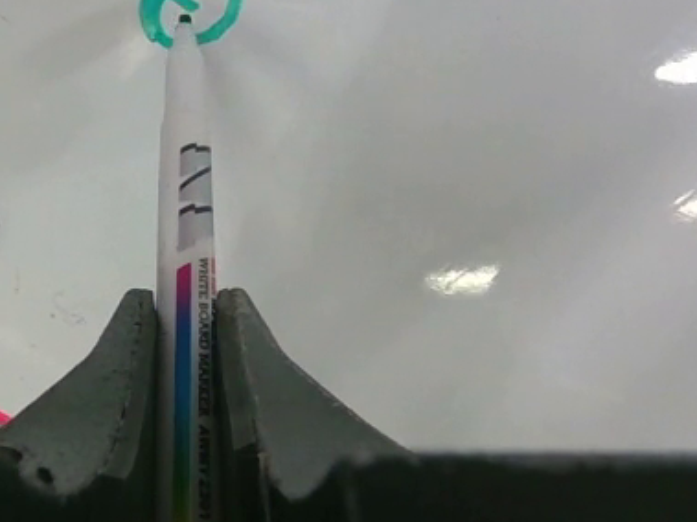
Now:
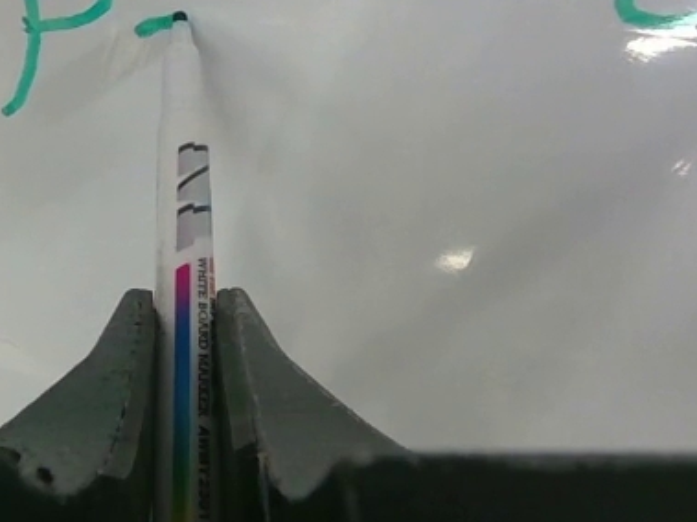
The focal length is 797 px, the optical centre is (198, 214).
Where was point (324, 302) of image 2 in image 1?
[518, 364]
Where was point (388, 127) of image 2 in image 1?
[626, 207]
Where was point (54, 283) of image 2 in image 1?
hidden
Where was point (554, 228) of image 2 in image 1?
out of view
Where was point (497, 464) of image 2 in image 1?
on the gripper
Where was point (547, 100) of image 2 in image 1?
out of view
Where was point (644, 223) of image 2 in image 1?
out of view
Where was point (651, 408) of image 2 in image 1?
out of view
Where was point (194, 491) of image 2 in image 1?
on the gripper
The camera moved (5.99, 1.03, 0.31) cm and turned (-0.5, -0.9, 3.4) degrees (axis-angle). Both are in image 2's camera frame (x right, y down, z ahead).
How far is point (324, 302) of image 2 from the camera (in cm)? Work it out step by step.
Match in image 1: (518, 364)
Lens distortion: small
Corrected for the turn = (518, 364) rotated by (0.5, 0.9, -3.4) degrees = (540, 338)
Disparity in x = 540 − 324 = 216 px
Pixels from centre = 540 − 198 = 342 px
Depth = (focal length × move right − pixels from centre × move ahead) ÷ disparity = (797 × 5.99 − 342 × 0.31) ÷ 216 = (4774.03 − 106.02) ÷ 216 = 4668.01 ÷ 216 = 21.6 cm
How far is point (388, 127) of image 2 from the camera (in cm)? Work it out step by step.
Match in image 1: (626, 207)
Lens distortion: small
Corrected for the turn = (626, 207) rotated by (0.5, 0.9, -3.4) degrees = (641, 174)
Disparity in x = 641 − 388 = 253 px
Pixels from centre = 641 − 198 = 443 px
Depth = (focal length × move right − pixels from centre × move ahead) ÷ disparity = (797 × 5.99 − 443 × 0.31) ÷ 253 = (4774.03 − 137.33) ÷ 253 = 4636.7 ÷ 253 = 18.3 cm
